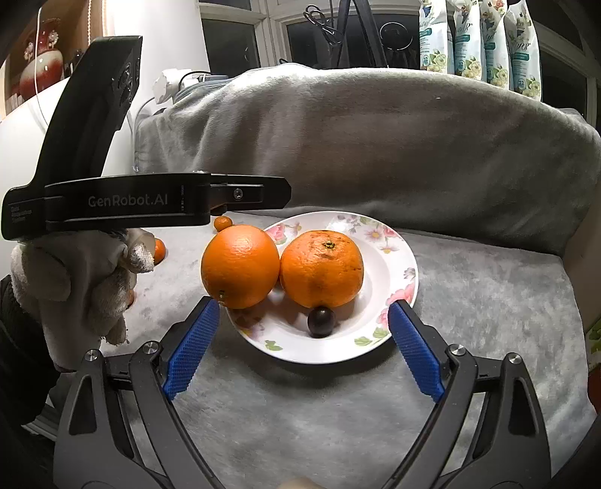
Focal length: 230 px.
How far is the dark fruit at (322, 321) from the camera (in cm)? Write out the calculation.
Real size ≈ 2.2 cm
Edges: (307, 321), (335, 321)
Size in the image = 335 - 307 = 28 px
Depth = focal length · real size / size in the image = 230 · 2.2 / 28 = 18.1 cm
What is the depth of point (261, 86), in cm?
24.4
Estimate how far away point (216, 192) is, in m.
0.094
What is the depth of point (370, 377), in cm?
14.7
